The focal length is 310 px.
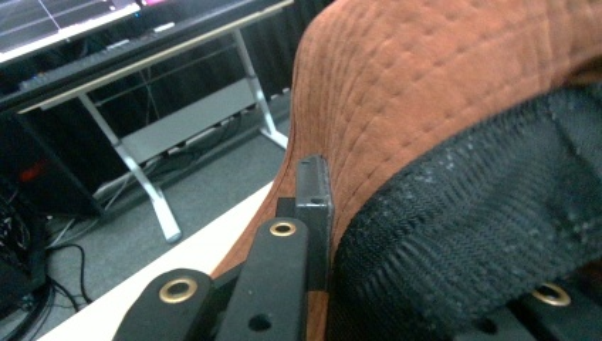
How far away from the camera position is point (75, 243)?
5.236 ft

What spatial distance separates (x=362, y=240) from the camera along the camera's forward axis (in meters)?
0.071

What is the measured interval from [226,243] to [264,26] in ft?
6.603

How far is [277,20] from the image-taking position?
2.150 m

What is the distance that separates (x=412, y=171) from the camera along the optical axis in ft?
0.215

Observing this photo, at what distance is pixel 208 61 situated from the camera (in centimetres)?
184.9

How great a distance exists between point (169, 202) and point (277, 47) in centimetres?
131.7

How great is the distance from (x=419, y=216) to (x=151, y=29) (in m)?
1.583

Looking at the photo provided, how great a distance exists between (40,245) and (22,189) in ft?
0.942

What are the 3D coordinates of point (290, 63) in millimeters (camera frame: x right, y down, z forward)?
(-82, -815, 2332)

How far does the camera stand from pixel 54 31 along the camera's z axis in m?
1.185

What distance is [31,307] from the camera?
1.281m

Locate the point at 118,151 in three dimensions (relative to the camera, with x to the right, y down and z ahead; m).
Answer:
(-0.868, -0.093, 1.458)

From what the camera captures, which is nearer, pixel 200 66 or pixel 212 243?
pixel 212 243

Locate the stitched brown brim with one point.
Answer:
[439, 91]

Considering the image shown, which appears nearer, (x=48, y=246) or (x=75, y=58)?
(x=75, y=58)

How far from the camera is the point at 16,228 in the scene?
1449 millimetres

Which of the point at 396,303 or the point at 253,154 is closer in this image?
the point at 396,303
